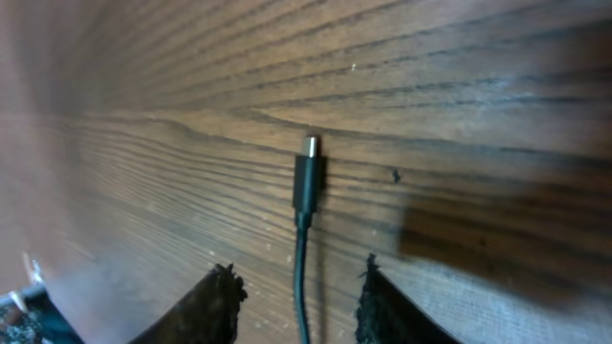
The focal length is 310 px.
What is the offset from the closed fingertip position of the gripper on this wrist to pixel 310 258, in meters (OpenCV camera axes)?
(0.003, 0.003, 0.039)

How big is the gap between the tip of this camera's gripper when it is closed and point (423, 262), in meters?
0.04

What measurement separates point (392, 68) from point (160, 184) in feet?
0.55

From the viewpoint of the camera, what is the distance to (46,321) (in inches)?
103.79

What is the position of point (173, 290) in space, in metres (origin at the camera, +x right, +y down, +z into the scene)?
(-0.100, 0.093, 0.238)

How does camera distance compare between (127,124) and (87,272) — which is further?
(87,272)

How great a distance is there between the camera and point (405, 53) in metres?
0.09

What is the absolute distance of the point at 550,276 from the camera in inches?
3.15

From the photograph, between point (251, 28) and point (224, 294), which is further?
point (251, 28)

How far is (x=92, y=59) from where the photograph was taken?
0.21 meters

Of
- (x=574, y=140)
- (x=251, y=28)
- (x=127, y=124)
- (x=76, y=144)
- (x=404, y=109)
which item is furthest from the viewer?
(x=76, y=144)

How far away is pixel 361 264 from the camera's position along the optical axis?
0.385 ft

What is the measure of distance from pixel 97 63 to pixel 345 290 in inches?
8.55

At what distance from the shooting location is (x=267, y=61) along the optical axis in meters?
0.12

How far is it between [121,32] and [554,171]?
212 millimetres

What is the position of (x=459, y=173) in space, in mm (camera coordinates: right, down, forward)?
(44, 1, 87)

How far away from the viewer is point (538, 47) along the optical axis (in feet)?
0.23

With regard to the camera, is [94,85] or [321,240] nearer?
[321,240]

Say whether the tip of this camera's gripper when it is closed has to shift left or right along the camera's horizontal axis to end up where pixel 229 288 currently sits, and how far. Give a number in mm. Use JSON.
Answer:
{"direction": "left", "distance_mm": 19}

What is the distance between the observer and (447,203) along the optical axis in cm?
9.1

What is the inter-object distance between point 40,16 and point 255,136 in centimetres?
25.2

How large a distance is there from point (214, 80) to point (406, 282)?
11.5cm

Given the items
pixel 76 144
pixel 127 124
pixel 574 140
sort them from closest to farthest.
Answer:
pixel 574 140
pixel 127 124
pixel 76 144

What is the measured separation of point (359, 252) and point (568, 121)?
2.91 inches

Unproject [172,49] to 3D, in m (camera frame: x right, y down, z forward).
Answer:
(-0.065, -0.060, 0.153)

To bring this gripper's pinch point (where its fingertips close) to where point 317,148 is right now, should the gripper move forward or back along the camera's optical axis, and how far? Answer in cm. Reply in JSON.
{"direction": "forward", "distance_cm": 2.0}

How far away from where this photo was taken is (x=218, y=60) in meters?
0.14
